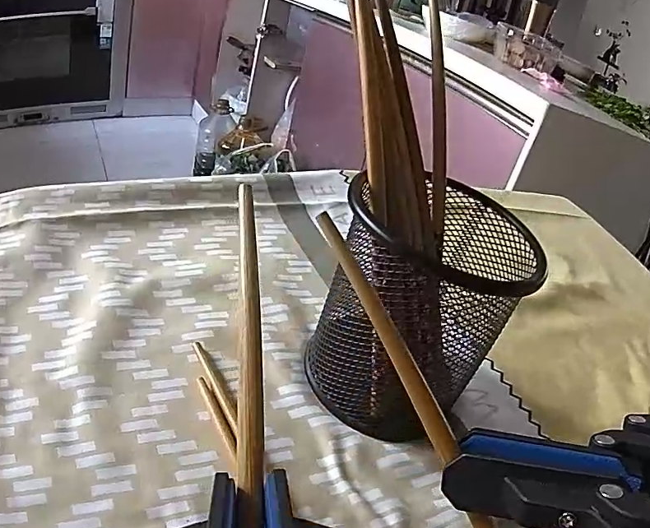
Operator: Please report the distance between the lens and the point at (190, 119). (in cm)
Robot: 241 cm
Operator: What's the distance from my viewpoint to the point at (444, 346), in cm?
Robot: 20 cm
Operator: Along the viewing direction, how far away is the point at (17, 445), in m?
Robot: 0.17 m
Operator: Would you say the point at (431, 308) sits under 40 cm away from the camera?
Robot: Yes
